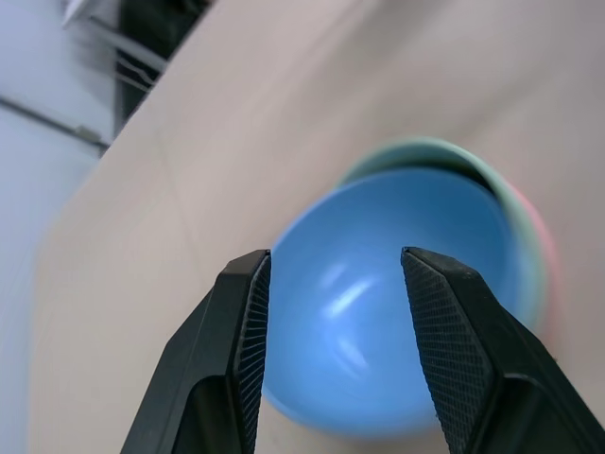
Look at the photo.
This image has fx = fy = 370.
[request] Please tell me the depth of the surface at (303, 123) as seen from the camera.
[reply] 366 millimeters
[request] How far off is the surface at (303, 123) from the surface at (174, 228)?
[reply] 210 millimeters
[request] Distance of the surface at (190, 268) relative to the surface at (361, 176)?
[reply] 227 millimeters
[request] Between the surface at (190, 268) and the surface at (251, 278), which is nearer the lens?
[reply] The surface at (251, 278)
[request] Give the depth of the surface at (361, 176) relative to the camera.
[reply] 282 millimeters
